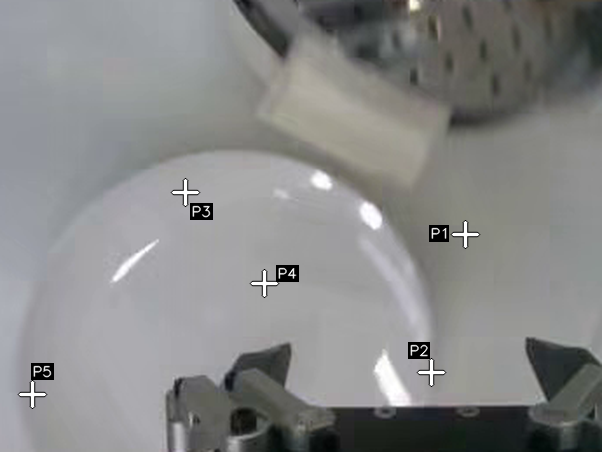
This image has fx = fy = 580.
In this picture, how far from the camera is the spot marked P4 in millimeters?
474
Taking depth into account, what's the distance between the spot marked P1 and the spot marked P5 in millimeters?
360
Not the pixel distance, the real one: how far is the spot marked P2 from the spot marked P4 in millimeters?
162
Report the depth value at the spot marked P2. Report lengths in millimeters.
485
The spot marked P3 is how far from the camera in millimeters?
450
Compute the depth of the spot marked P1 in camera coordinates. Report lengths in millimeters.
497
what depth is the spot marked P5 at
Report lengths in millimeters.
445
